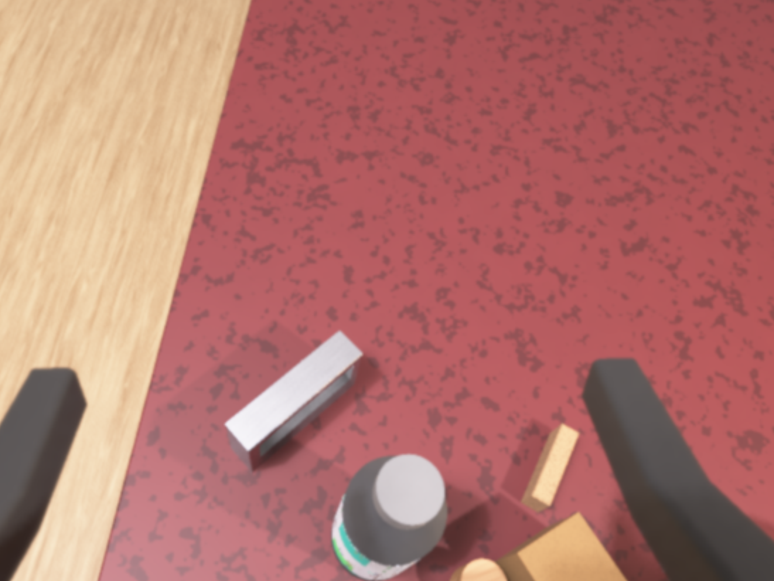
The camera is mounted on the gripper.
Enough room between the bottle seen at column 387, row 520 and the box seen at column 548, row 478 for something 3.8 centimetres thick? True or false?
True.
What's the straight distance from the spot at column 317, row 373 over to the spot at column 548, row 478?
15.9 centimetres.
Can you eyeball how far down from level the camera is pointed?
60 degrees.
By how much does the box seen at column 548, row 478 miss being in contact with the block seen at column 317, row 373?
13.2 centimetres.
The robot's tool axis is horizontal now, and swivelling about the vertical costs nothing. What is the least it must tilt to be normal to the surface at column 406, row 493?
90 degrees.
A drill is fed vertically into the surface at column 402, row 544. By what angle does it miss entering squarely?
66 degrees.
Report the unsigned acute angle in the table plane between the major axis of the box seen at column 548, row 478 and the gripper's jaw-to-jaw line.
59 degrees.
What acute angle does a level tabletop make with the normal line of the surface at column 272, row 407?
90 degrees.
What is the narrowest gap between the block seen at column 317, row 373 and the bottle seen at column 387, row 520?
5.4 centimetres.
